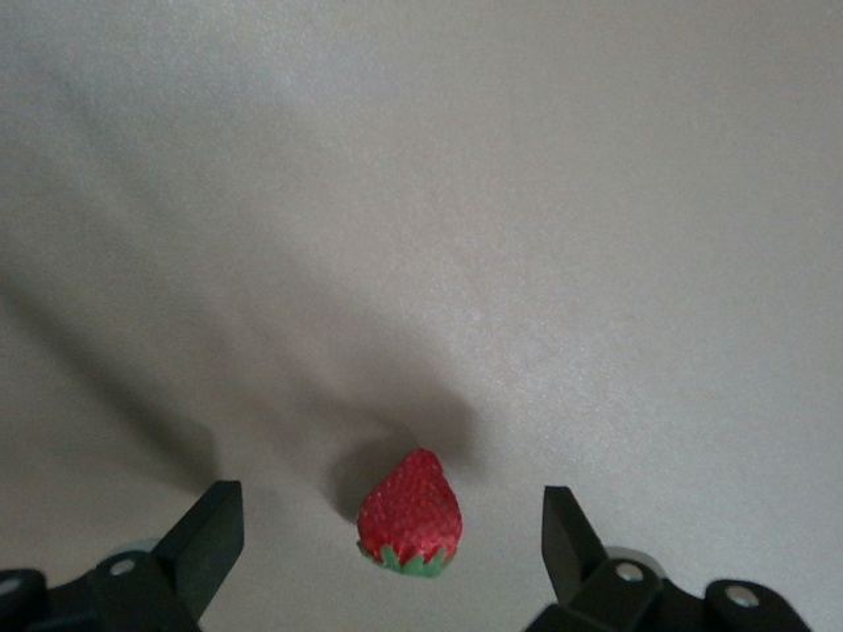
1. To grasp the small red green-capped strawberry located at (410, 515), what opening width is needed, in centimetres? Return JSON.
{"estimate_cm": 3.0}
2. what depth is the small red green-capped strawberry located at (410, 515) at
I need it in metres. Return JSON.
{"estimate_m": 0.142}
